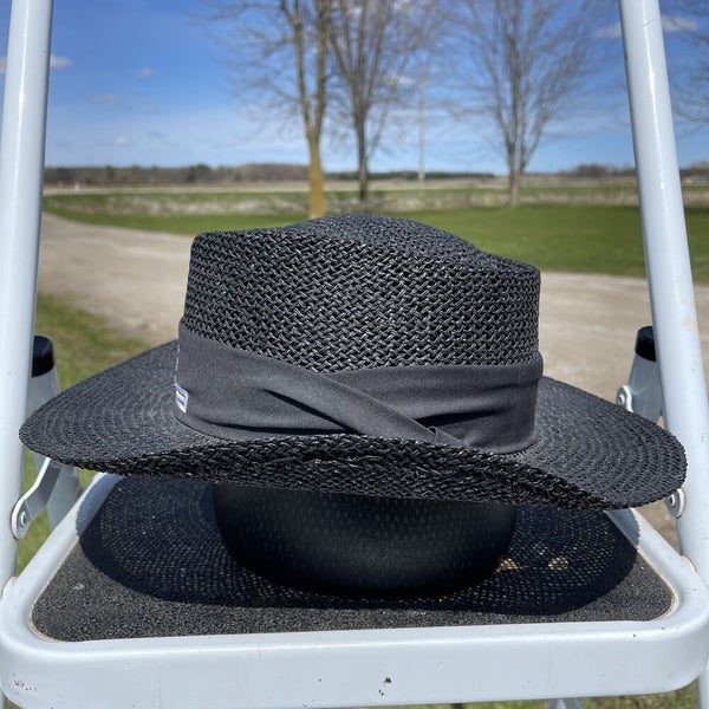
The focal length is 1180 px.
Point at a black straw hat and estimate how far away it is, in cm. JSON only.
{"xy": [360, 381], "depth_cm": 57.5}
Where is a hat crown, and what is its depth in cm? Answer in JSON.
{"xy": [360, 297], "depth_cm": 58.2}
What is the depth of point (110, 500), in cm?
77.7
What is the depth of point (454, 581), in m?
0.62
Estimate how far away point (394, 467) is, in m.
0.53
